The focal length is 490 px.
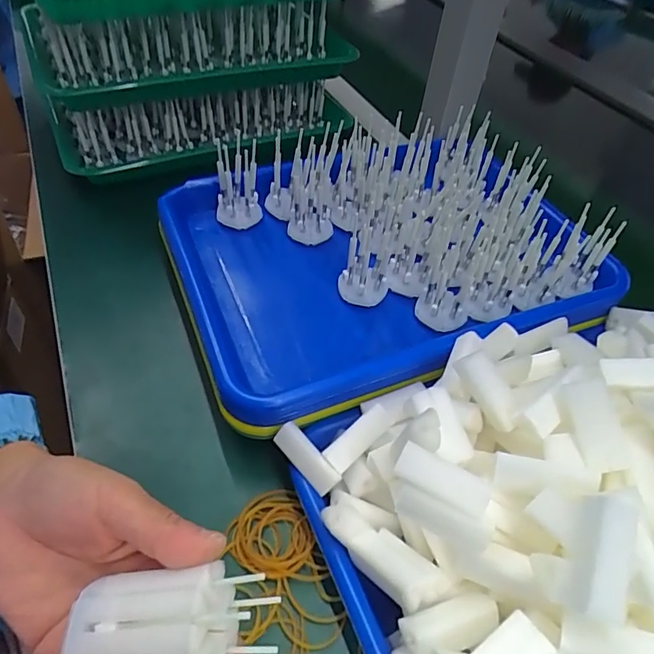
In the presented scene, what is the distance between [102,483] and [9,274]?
2.095 feet

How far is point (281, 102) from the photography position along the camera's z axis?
1.976ft

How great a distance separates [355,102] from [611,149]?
24.83 inches

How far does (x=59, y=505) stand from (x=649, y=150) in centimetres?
118.4

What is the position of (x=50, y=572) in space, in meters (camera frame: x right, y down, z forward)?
(-0.124, 0.110, 0.219)

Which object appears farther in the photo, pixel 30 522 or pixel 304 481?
pixel 304 481

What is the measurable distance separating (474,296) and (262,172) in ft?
0.738

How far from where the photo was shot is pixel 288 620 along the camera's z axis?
267mm

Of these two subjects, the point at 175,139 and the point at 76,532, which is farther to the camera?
the point at 175,139

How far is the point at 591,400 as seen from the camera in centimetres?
24.7

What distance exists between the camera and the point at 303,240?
427mm

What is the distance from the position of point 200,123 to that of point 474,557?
54.3cm

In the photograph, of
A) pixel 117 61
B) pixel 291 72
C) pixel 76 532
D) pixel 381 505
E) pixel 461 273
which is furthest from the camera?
pixel 291 72

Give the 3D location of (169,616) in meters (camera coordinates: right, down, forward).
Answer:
(-0.057, 0.104, 0.176)

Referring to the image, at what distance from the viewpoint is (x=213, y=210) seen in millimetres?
437

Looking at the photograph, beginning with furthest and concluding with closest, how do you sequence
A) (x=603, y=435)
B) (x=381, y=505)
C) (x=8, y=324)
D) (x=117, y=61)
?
(x=8, y=324), (x=117, y=61), (x=381, y=505), (x=603, y=435)

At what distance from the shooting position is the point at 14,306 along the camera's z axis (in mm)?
723

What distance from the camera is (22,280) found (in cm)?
72.9

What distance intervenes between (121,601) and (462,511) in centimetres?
14.8

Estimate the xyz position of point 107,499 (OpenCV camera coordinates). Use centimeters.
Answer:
(-9.4, 7.4, 21.0)

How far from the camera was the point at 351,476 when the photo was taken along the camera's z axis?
28.8 centimetres

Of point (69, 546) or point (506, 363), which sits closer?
point (69, 546)

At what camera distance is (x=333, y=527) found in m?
0.264
